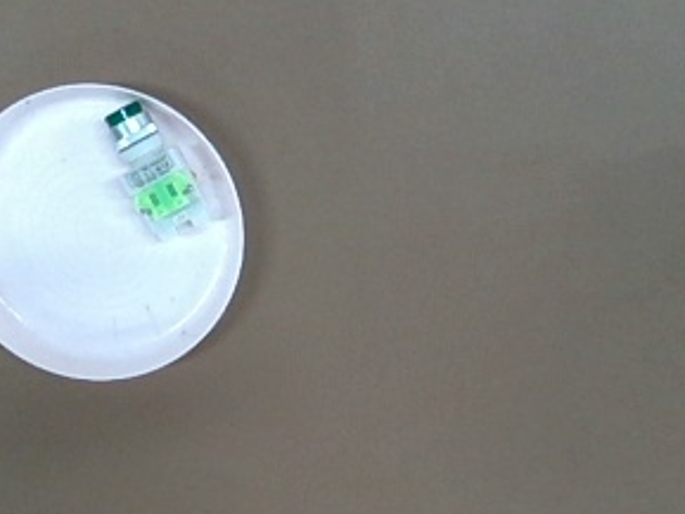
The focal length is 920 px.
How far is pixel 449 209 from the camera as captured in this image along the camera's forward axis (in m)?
0.571

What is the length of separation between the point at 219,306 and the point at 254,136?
10.7cm

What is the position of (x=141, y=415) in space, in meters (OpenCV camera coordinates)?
(-0.131, 0.103, 0.589)

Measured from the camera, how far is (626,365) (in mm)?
597

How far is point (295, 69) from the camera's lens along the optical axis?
0.548 meters

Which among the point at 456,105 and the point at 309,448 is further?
the point at 309,448

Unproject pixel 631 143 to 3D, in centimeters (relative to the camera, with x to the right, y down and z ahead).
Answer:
(17.1, -6.8, 56.9)

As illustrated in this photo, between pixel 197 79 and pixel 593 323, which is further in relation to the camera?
pixel 593 323

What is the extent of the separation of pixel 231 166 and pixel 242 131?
0.075 feet

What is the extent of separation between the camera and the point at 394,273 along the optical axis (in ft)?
1.894

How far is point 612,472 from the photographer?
2.005 feet

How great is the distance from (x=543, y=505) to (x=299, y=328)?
0.644ft

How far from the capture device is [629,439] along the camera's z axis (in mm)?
607

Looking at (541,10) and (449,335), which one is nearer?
(541,10)

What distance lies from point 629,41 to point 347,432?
29.3cm

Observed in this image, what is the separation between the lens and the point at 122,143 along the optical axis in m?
0.530

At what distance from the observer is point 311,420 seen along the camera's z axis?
0.594m

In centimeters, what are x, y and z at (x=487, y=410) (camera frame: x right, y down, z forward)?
(9.0, 9.7, 59.9)

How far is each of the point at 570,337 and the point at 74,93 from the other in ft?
1.112

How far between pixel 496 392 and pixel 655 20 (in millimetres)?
243

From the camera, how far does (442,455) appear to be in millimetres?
603
